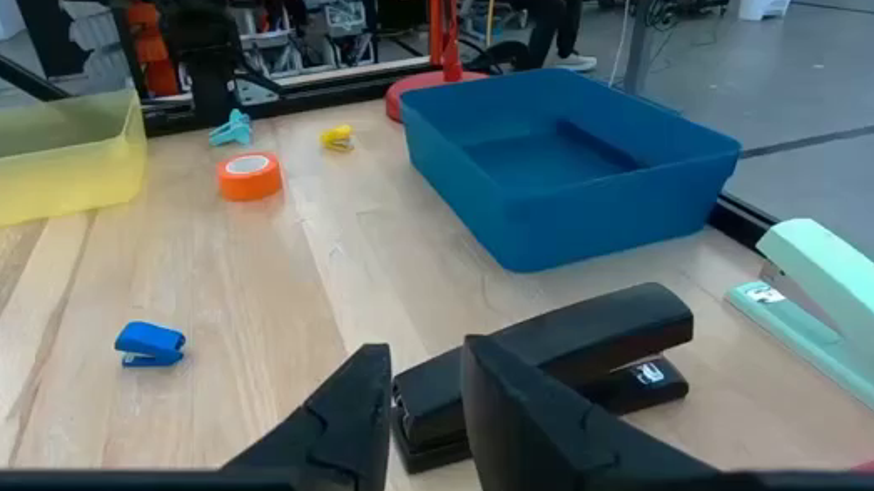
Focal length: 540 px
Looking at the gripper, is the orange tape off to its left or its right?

left

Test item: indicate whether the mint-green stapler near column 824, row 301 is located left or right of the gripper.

right

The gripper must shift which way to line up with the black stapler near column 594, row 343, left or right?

right

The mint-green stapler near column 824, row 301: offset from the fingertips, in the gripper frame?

right by 22.9 cm, down by 6.0 cm, forward by 16.1 cm

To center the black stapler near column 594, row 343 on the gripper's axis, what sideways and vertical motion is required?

right by 9.4 cm, down by 6.6 cm

